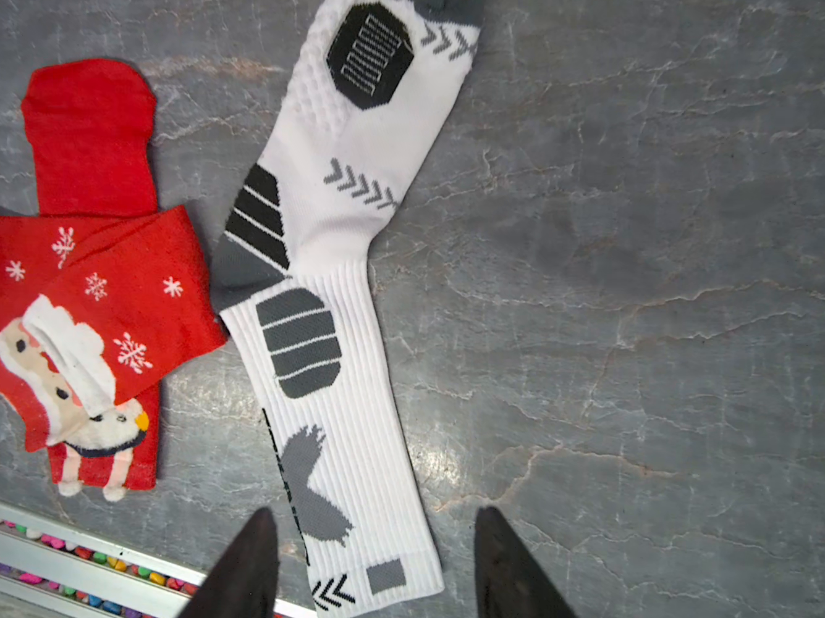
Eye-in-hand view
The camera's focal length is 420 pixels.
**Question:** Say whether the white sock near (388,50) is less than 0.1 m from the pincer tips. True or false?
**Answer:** False.

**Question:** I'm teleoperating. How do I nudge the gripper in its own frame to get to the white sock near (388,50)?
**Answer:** Right: 0.007 m; up: 0.100 m; forward: 0.204 m.

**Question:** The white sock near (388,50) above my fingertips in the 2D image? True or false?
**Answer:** True.

